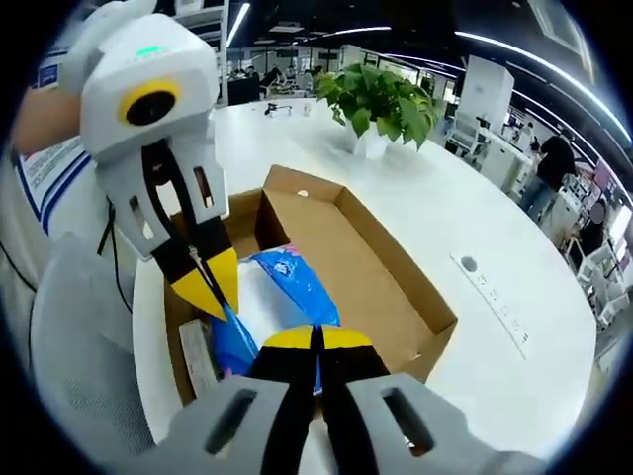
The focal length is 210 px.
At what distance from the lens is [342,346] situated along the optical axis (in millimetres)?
80

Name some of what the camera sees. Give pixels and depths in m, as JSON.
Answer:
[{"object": "table", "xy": [495, 228], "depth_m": 0.422}, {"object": "soft packet", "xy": [287, 282], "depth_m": 0.149}, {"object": "plant", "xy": [381, 99], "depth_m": 0.441}, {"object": "open box", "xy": [396, 298], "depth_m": 0.256}]

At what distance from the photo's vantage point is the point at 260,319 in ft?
0.44

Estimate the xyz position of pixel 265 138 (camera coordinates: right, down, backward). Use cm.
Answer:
(-19.3, -35.7, -70.2)

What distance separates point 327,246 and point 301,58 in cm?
697.0

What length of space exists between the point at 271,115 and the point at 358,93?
0.67m

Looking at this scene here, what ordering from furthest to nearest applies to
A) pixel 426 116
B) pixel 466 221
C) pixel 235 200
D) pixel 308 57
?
pixel 308 57 > pixel 426 116 > pixel 466 221 > pixel 235 200

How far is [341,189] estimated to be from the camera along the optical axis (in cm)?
38.1

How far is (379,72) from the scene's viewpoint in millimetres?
395

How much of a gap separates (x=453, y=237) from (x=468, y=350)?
9.73 inches

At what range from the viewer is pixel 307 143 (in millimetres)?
666

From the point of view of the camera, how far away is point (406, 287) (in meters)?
0.27

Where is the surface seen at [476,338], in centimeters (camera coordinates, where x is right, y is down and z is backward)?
(25.0, 16.5, -22.4)

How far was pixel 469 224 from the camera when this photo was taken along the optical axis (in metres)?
0.42

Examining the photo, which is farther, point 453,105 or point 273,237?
point 453,105

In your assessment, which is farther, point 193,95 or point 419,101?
point 419,101

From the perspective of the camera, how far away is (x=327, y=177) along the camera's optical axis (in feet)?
1.67

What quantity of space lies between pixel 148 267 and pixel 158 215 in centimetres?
29.0
